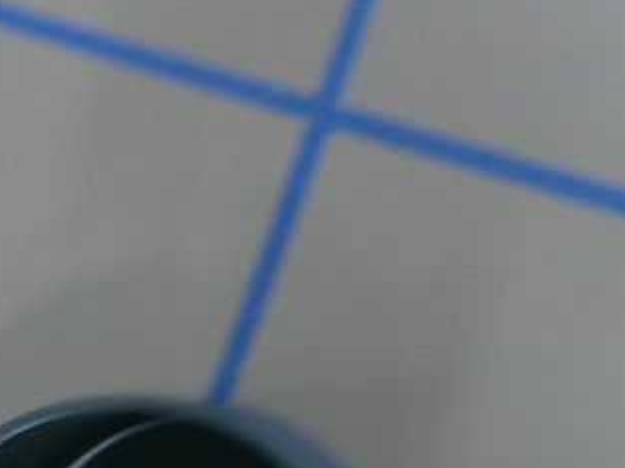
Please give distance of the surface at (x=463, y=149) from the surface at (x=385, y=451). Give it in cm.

12.0 cm

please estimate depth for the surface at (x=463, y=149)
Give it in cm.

35.8 cm

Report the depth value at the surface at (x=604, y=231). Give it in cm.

34.6 cm

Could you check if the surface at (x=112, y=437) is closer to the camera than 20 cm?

no

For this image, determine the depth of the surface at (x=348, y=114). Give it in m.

0.368 m

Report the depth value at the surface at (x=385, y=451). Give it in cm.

34.9 cm

